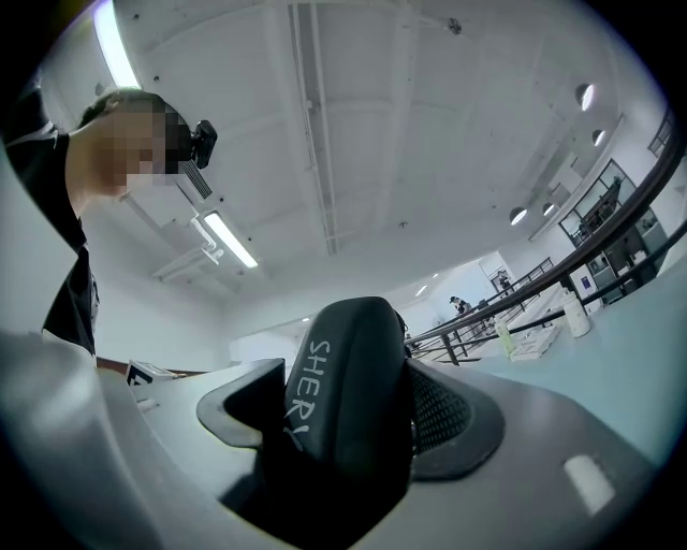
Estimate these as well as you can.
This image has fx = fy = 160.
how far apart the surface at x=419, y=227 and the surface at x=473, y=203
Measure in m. 1.975 meters.
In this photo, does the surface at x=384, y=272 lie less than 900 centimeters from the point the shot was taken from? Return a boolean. True
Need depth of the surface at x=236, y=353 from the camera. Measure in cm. 316.4 centimeters.
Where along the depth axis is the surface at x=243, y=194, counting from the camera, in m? 2.050 meters.
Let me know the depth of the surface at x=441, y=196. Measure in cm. 339.6 centimeters.
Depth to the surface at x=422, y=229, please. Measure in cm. 405.1 centimeters.
